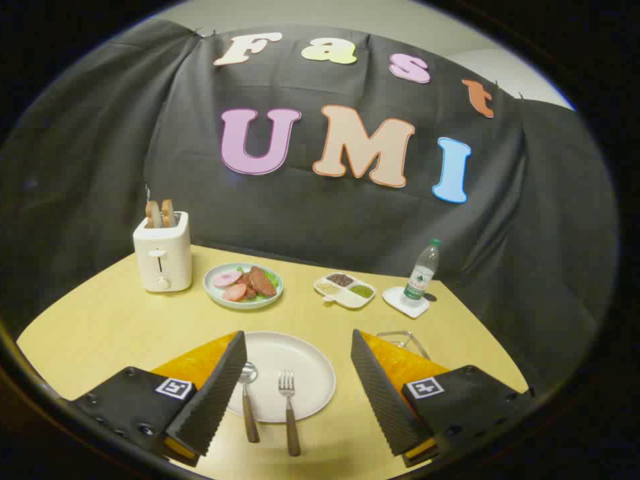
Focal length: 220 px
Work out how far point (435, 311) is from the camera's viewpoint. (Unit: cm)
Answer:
54.9 centimetres
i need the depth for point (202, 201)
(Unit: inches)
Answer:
30.6 inches
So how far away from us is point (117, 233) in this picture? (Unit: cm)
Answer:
66.8 centimetres
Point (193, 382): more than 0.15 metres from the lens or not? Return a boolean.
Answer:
false
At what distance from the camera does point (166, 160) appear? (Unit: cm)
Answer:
70.7 centimetres
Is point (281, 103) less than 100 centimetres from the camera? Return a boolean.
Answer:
true
